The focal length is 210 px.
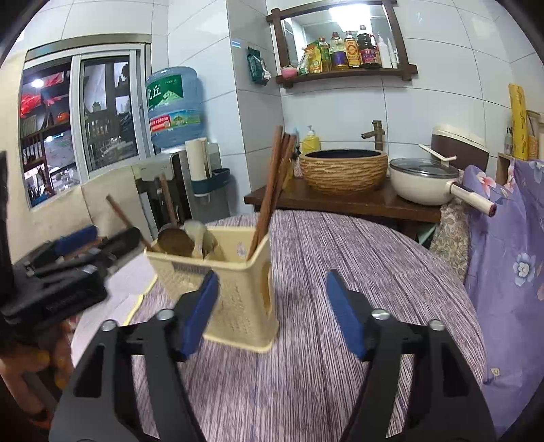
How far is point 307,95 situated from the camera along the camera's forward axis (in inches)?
39.51

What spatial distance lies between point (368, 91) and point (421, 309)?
101.7 centimetres

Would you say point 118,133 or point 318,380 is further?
point 118,133

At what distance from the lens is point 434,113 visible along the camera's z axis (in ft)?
2.297

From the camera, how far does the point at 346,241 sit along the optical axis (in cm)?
46.3

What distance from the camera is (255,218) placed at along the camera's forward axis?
0.653m

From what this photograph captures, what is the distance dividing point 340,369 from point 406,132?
1058mm

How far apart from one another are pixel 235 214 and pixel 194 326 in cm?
101.5

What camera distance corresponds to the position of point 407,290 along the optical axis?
0.289m

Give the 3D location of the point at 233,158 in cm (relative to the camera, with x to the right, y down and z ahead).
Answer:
(-18.2, -28.3, 93.5)

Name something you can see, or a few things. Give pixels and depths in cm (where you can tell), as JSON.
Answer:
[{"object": "holder", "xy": [238, 292], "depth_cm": 19.0}, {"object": "purple floral cloth", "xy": [510, 258]}, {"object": "chopsticks", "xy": [272, 190], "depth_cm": 21.0}]

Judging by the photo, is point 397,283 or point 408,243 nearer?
point 397,283

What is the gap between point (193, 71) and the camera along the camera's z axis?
74.8cm

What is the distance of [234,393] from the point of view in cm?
18.1

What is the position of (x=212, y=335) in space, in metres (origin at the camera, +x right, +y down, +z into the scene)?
(-0.085, 0.164, 0.257)

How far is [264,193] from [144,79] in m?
0.952

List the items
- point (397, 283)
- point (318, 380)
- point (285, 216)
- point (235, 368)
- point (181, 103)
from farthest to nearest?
point (181, 103) → point (285, 216) → point (397, 283) → point (235, 368) → point (318, 380)

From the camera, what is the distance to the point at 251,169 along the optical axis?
0.951 meters
